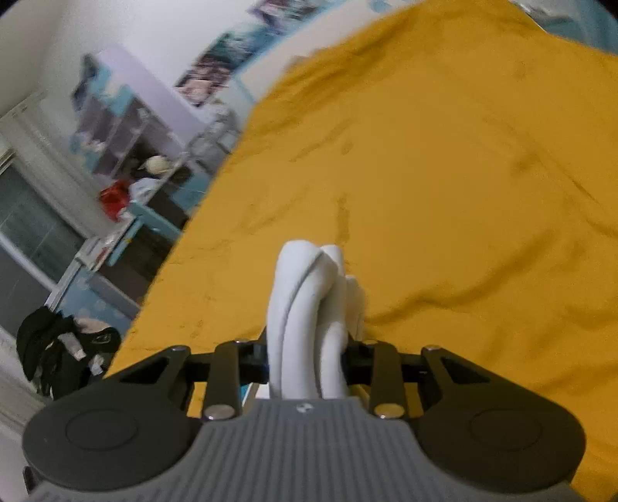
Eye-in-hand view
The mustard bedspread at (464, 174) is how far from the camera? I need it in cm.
approximately 41.6 centimeters

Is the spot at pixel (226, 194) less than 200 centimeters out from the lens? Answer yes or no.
yes

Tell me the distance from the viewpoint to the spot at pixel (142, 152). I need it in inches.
approximately 90.0 inches

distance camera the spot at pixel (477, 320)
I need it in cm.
approximately 26.9 centimeters

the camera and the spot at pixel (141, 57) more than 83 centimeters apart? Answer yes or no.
yes

